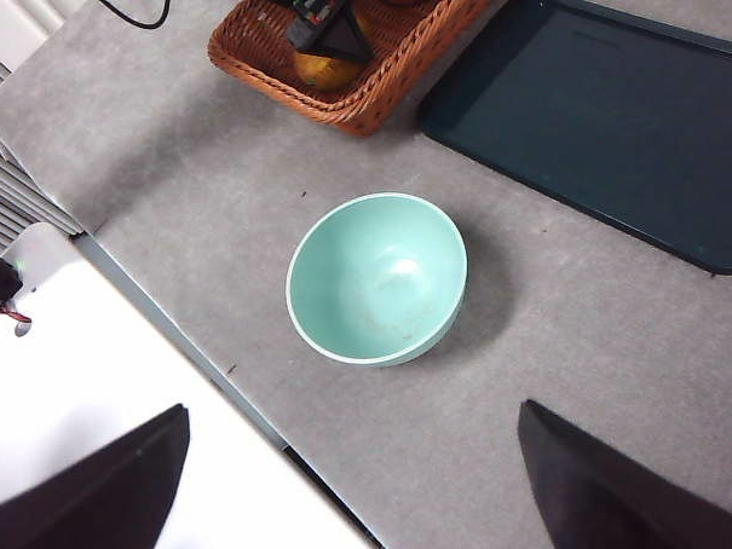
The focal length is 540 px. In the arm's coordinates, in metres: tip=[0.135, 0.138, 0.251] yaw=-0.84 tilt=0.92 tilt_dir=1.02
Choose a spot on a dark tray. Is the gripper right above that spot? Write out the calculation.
Dark tray: pixel (599, 115)
Going straight down, the gripper lands at: (494, 522)
Error right in the image ≈ 0.108 m
Error up in the image ≈ 0.270 m
Image right, in the arm's axes = (cos(yaw), sin(yaw)) = (cos(-0.84), sin(-0.84)) = (0.667, -0.745)
Image up, in the arm's axes = (-sin(yaw), cos(yaw)) = (0.745, 0.667)
Move = error right × image right + error up × image up = 0.108 × (0.667, -0.745) + 0.270 × (0.745, 0.667) = (0.273, 0.100) m
New position = tip + move = (0.135, 0.138) + (0.273, 0.100) = (0.408, 0.238) m
Distance to move = √(0.273² + 0.100²) = 0.291 m
Lined up (within 0.02 m)? 0.291 ≥ 0.02, so no
